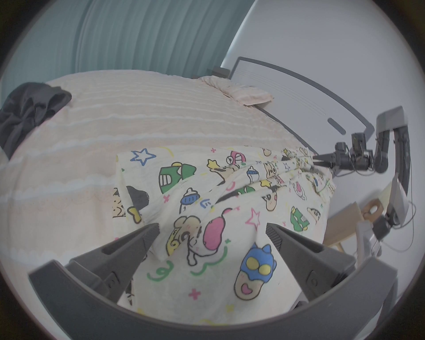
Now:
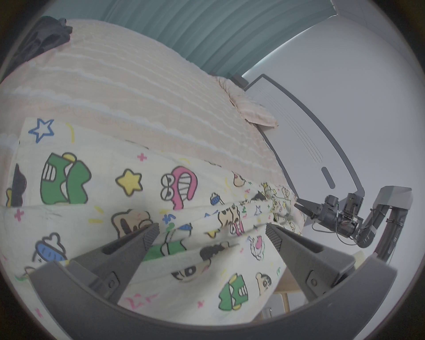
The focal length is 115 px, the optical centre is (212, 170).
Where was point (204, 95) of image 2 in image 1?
[206, 100]
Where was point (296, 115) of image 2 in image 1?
[285, 82]
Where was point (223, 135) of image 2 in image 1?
[238, 125]
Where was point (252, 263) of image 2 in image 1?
[300, 201]
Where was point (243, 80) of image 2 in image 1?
[224, 69]
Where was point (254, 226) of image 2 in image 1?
[290, 179]
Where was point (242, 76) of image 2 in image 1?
[221, 67]
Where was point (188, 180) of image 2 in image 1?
[240, 157]
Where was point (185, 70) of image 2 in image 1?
[177, 85]
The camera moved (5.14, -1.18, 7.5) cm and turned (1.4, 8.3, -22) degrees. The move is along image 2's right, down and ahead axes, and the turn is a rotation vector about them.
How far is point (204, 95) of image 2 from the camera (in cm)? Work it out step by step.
Match in image 1: (206, 100)
Lens distortion: too large to triangulate
Depth by eye ≈ 39.6 cm
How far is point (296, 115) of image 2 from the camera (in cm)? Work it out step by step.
Match in image 1: (285, 82)
Lens distortion: too large to triangulate
Depth by eye ≈ 74.7 cm
